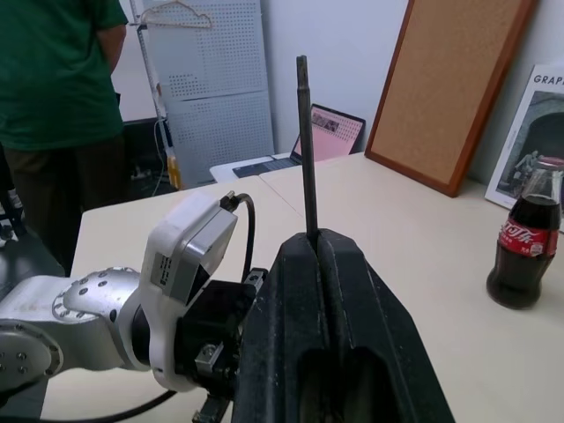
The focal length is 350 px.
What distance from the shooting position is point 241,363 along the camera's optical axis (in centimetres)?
6.0

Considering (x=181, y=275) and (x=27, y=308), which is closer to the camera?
(x=181, y=275)

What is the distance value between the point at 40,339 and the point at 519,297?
475 mm

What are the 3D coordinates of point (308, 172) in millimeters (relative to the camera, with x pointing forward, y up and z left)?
(96, 11, -9)

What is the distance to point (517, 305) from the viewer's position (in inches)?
16.10

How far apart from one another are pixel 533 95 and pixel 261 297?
2.305ft

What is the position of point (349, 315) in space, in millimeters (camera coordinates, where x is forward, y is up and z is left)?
(62, -19, -13)

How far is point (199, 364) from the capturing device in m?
0.191

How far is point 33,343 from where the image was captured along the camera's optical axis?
0.724 ft

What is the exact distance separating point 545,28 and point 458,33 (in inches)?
5.54

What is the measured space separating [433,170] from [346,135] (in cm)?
40.7

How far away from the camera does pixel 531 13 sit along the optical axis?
1.889ft

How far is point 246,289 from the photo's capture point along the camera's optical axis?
0.740ft

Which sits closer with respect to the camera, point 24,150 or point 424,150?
point 424,150

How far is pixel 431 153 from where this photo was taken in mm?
722

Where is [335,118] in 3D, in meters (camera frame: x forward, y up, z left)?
(1.148, 0.306, -0.191)

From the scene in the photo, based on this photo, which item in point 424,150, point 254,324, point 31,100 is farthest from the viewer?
point 31,100

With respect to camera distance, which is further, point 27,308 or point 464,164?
point 464,164

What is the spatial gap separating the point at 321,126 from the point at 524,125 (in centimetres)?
68.9

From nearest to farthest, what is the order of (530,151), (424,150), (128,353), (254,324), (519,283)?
(254,324) < (128,353) < (519,283) < (530,151) < (424,150)

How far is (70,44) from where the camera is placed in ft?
3.079

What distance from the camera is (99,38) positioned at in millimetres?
976

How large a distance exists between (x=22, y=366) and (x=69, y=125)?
0.955m
